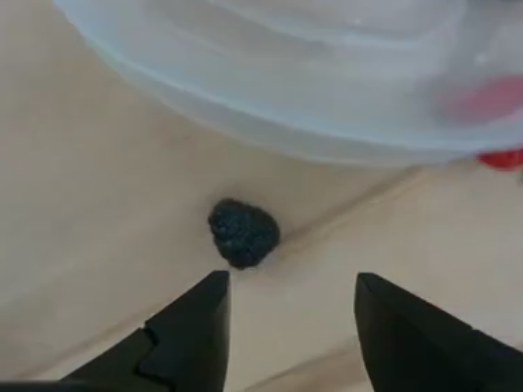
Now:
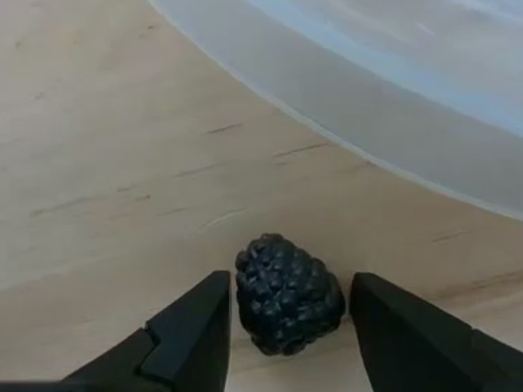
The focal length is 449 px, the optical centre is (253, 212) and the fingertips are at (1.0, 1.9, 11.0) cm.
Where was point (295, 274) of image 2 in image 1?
[248, 219]
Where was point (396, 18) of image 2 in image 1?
[271, 54]
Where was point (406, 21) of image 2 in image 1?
[273, 55]
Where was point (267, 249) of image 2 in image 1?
[227, 209]
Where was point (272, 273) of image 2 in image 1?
[234, 222]
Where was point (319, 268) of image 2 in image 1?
[260, 213]
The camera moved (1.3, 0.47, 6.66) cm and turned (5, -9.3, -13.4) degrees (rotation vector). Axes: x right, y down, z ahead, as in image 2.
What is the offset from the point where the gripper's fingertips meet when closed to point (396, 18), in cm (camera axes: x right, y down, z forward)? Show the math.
Same point in image 1: (271, 54)
Lens distortion: small
With the camera's turn undone = (271, 54) rotated by (-5, 9.3, 13.4) degrees = (375, 110)
Parallax in y = 110 - 18 = 92 px
Pixels from centre = 110 - 212 = -102 px
Depth = (focal length * move down - pixels from centre * move ahead) / parallax = (449 * 0.47 - (-102) * 6.66) / 92 = (211.03 - (-679.32)) / 92 = 890.35 / 92 = 9.7 cm
Right of the camera = (x - centre x) * depth / focal length = (396 - 253) * 9.7 / 449 = 3.1 cm
Down from the camera = (y - centre y) * depth / focal length = (18 - 212) * 9.7 / 449 = -4.2 cm
Offset = (right, down, depth) - fingertips = (3.1, -4.2, 9.7) - (1.0, 1.9, 11.0) = (2.1, -6.1, -1.3) cm
Is that point where the fingertips would close? no
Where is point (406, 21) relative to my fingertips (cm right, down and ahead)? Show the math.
Same point in image 1: (273, 55)
Lens distortion: small
With the camera's turn undone = (273, 55) rotated by (-5, 9.3, 13.4) degrees = (377, 111)
Parallax in y = 111 - 21 = 90 px
Pixels from centre = 111 - 212 = -101 px
Depth = (focal length * move down - pixels from centre * move ahead) / parallax = (449 * 0.47 - (-101) * 6.66) / 90 = (211.03 - (-672.66)) / 90 = 883.69 / 90 = 9.8 cm
Right of the camera = (x - centre x) * depth / focal length = (406 - 253) * 9.8 / 449 = 3.3 cm
Down from the camera = (y - centre y) * depth / focal length = (21 - 212) * 9.8 / 449 = -4.2 cm
Offset = (right, down, depth) - fingertips = (3.3, -4.2, 9.8) - (1.0, 1.9, 11.0) = (2.3, -6.1, -1.2) cm
Is that point where the fingertips would close? no
